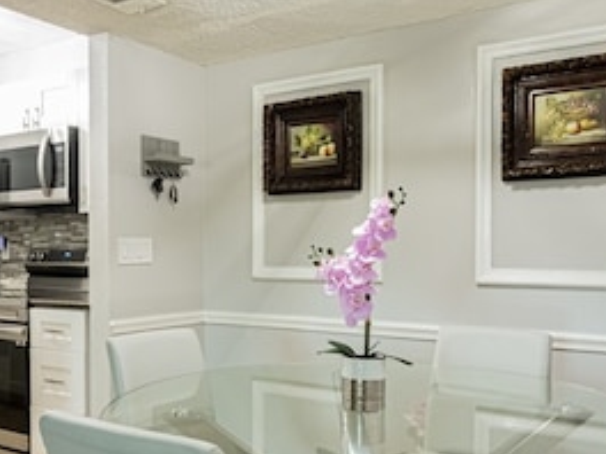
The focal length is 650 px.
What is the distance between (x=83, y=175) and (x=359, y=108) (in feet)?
4.91

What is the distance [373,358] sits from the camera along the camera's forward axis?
1999 mm

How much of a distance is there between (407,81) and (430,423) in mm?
1744

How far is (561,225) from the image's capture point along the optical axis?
270 centimetres

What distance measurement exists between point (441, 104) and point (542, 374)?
128 centimetres

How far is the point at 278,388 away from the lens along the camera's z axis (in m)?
2.31

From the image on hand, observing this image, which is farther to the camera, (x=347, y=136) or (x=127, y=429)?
(x=347, y=136)

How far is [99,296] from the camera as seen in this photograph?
10.2 feet

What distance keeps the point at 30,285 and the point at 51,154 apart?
27.8 inches

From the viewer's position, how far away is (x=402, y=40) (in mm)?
3108

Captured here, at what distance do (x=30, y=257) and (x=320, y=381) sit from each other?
2594mm

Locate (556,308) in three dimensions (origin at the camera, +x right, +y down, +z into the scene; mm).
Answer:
(1035, 342, 2695)

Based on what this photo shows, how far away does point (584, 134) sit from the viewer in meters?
2.64

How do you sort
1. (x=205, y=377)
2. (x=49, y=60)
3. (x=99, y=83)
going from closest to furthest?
(x=205, y=377)
(x=99, y=83)
(x=49, y=60)

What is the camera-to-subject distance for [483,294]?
2.86 metres

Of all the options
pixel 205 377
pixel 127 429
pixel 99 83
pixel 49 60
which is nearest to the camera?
pixel 127 429

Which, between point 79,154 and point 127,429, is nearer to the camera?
point 127,429

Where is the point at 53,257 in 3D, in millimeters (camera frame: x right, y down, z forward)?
(-1451, 187, 3684)

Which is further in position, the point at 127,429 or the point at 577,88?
the point at 577,88

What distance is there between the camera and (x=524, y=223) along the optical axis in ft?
9.11

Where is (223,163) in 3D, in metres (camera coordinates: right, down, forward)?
(-0.45, -0.34, 3.63)

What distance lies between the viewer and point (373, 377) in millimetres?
2023

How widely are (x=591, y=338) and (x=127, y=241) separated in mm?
2145
